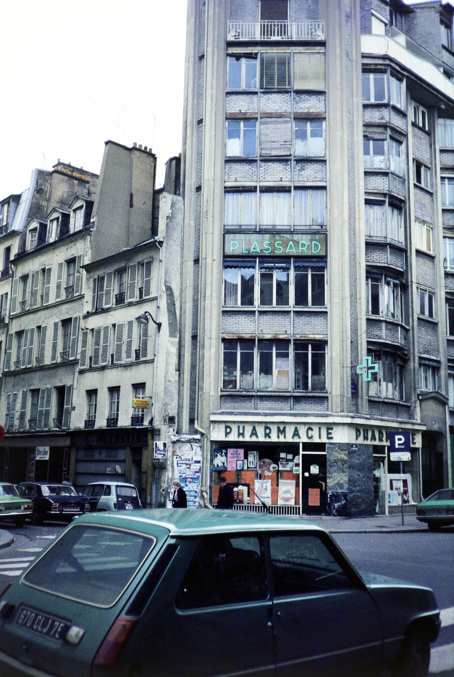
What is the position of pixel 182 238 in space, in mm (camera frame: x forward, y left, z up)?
(30672, 1998, 4479)

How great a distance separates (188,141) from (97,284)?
8352 mm

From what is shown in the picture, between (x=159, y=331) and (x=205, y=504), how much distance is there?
25.1 ft

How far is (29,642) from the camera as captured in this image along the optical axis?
3.89 meters

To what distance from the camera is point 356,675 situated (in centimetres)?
447

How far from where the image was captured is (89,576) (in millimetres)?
4121

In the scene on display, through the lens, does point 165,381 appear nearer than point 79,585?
No

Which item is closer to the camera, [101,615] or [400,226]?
[101,615]

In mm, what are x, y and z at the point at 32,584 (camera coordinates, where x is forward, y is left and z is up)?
(4340, 1231, -1555)

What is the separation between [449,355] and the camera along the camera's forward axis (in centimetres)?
3362

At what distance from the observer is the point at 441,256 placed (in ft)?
109

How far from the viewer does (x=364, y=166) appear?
30266 mm

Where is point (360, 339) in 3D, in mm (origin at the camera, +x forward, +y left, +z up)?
(28359, -5524, -26)

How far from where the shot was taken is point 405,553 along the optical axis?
560 inches

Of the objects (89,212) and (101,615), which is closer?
(101,615)

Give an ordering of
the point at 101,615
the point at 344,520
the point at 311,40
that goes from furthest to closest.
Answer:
the point at 311,40
the point at 344,520
the point at 101,615

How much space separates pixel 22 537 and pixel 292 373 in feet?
44.0

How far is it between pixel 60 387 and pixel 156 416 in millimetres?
8726

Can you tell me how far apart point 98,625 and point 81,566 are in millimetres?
631

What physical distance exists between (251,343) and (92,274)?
10.3 metres

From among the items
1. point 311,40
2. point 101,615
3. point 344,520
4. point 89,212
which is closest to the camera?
point 101,615

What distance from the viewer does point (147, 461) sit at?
28781 millimetres

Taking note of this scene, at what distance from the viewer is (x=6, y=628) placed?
4.13 meters
